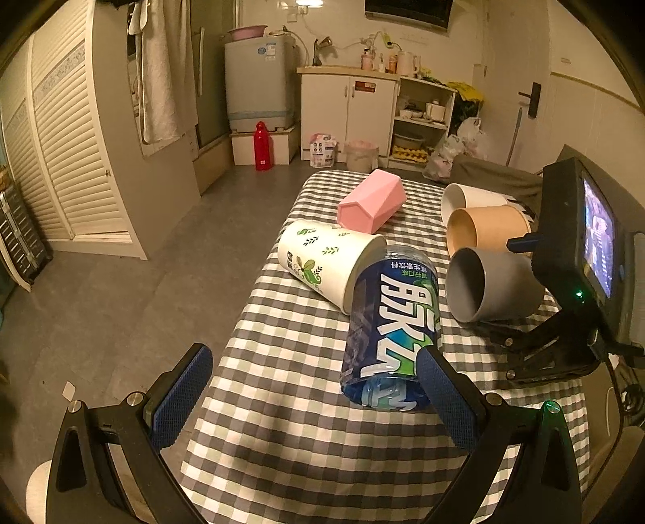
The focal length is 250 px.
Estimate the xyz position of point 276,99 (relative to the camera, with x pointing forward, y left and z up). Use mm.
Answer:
(1457, 263, 1283)

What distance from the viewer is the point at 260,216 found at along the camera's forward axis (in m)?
1.271

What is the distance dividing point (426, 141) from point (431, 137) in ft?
0.218

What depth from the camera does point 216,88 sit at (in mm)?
1329

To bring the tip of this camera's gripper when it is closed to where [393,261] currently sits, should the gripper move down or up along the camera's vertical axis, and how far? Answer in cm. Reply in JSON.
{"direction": "up", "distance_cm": 4.5}

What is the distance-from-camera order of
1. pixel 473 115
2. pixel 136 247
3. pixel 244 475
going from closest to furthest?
pixel 244 475
pixel 136 247
pixel 473 115

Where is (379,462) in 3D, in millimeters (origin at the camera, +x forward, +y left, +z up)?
(127, -45, -125)

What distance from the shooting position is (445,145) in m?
1.596

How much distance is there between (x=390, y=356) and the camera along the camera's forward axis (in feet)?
0.395

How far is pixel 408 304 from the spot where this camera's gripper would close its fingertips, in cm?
6.3

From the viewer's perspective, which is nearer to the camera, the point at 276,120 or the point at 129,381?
the point at 129,381

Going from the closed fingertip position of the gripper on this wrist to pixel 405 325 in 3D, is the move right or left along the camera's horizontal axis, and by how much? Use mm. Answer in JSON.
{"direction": "right", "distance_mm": 54}

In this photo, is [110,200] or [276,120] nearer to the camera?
[110,200]

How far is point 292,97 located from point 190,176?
100.8 cm

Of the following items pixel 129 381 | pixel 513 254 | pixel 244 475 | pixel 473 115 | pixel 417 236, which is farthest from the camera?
pixel 473 115

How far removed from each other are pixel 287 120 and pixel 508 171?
1536 mm

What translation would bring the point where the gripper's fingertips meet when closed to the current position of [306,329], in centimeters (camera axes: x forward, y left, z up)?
(7.5, 0.5, -1.1)

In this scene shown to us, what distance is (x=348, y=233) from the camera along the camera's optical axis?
0.646 feet

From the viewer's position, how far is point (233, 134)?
1.669 metres

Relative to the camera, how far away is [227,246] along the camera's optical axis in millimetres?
1091

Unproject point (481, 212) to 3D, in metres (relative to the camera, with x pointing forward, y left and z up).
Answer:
(0.223, -0.187, 0.071)

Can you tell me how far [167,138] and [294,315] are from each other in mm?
1201

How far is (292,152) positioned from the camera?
5.986 ft

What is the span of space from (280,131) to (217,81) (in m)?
0.659

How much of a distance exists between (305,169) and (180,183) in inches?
37.20

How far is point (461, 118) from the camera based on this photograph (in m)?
1.471

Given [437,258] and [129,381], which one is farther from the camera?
[129,381]
